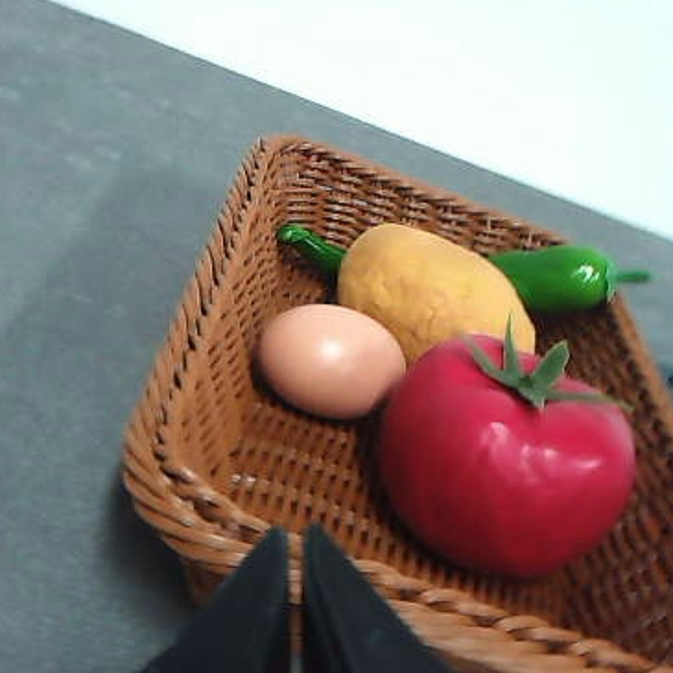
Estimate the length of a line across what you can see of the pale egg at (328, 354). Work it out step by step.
Actual span ≈ 4.6 cm
Edge pixels: (286, 403), (364, 314)
Span in the image = sqrt((364 - 286)^2 + (403 - 314)^2) = 118 px
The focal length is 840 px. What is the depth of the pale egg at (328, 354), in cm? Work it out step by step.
Distance = focal length * actual span / span in the image = 840 * 4.6 / 118 = 32.7 cm
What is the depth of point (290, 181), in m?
0.430
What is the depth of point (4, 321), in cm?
33.1
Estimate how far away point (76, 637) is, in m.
0.233
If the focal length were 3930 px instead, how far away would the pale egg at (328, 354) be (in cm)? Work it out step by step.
Distance = focal length * actual span / span in the image = 3930 * 4.6 / 118 = 153.2 cm
